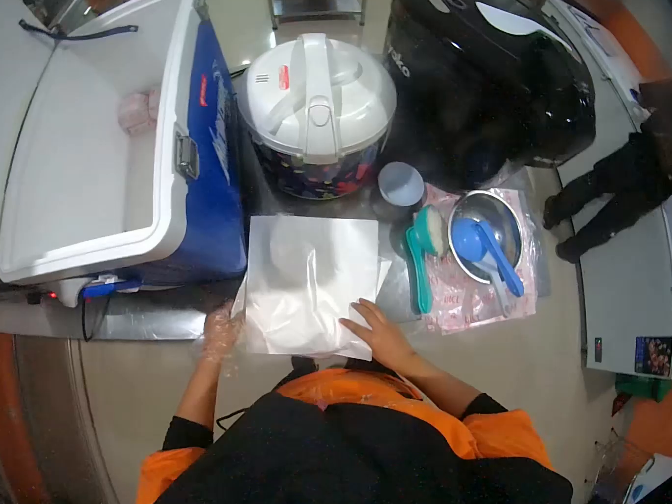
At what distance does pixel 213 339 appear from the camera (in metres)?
0.462

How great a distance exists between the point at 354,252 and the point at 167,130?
39.4 cm

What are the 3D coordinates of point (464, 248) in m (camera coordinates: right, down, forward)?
(0.259, -0.009, 0.566)

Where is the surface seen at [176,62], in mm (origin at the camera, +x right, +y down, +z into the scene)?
(-177, -229, 264)

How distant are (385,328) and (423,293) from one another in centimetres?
11.4

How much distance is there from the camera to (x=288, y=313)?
1.799 ft

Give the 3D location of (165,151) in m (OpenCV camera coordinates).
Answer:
(-0.159, -0.099, 0.241)

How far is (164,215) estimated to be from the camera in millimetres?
230

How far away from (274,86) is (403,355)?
1.545 feet

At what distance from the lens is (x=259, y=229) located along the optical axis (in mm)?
560

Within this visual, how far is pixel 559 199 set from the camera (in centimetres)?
138.9

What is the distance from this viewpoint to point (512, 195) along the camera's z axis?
2.074 feet

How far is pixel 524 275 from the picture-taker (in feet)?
1.952

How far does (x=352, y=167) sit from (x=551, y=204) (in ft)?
5.082

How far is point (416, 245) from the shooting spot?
22.82 inches

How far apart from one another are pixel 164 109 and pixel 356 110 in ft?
0.845

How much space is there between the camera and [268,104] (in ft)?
1.245
